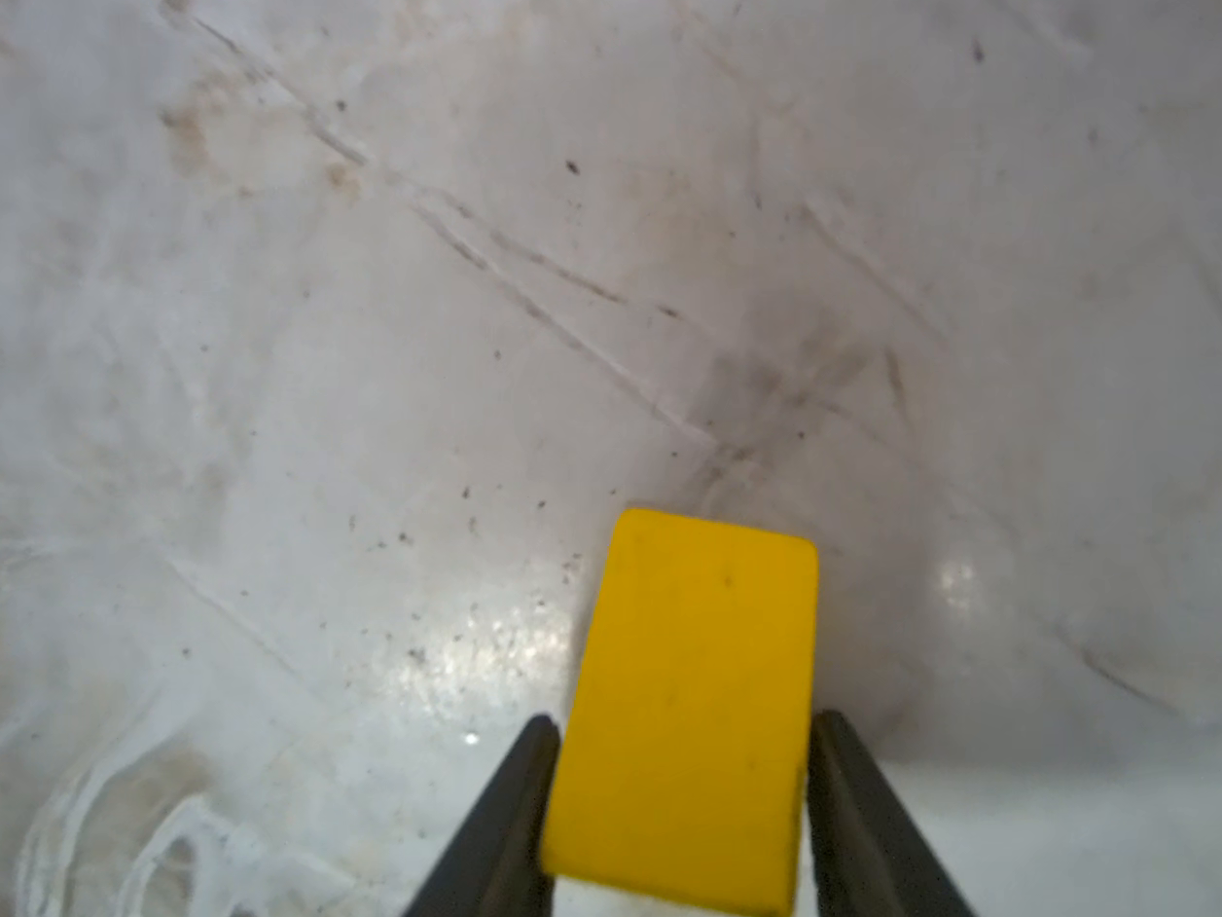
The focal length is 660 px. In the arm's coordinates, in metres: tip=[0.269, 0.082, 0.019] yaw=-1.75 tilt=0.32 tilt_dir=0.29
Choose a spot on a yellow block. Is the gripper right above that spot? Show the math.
Yellow block: at (677, 788)
Where the gripper would land: (680, 749)
Gap right in the picture ≈ 0.002 m
Gap up in the picture ≈ 0.007 m (measured in the arm's xy plane; from this camera angle, the point appears below the landing spot)
Picture right, in the arm's axes = (cos(yaw), sin(yaw)) = (cos(-1.75), sin(-1.75)) = (-0.178, -0.984)
Picture up, in the arm's axes = (-sin(yaw), cos(yaw)) = (0.984, -0.178)
Move = gap right × picture right + gap up × picture up = 0.002 × (-0.178, -0.984) + 0.007 × (0.984, -0.178) = (0.007, -0.003) m
Goal = tip + move = (0.269, 0.082) + (0.007, -0.003) = (0.276, 0.079) m
Length of the move = √(0.007² + (-0.003)²) = 0.008 m
Lined up (within 0.02 m)? 0.008 < 0.02, so yes
